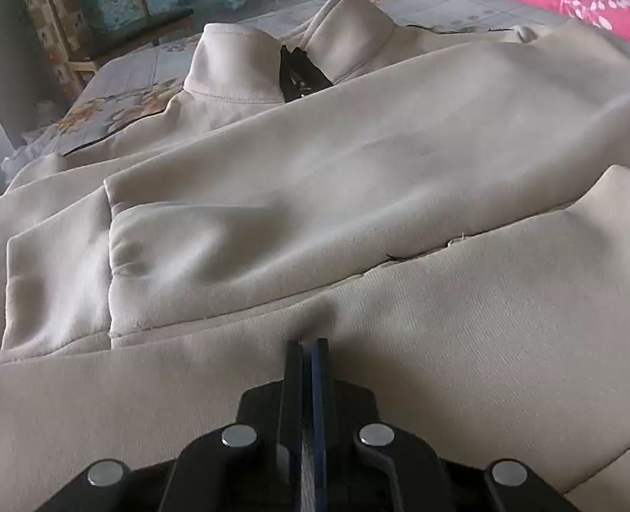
> quick check: the beige jacket at 373,169 or the surface at 368,100 closer to cam? Return JSON.
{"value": "beige jacket at 373,169"}
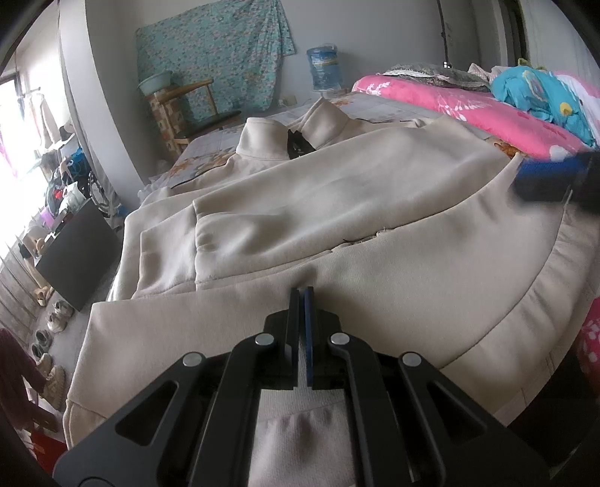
> quick check: the wooden chair at 206,125 or the large beige jacket at 337,195 closer to cam? Return JSON.
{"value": "large beige jacket"}
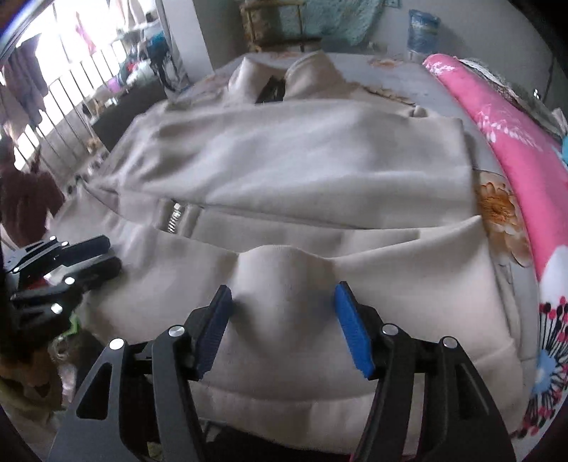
> quick check: the bed at 443,92 or the surface at 394,168 closer to cam? Return JSON.
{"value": "surface at 394,168"}
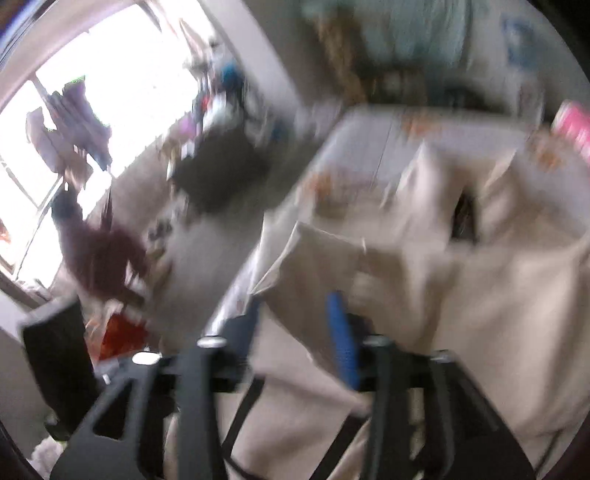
> quick check: the jacket at 461,277 or the surface at 378,96 closer to cam? Return JSON.
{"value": "jacket at 461,277"}
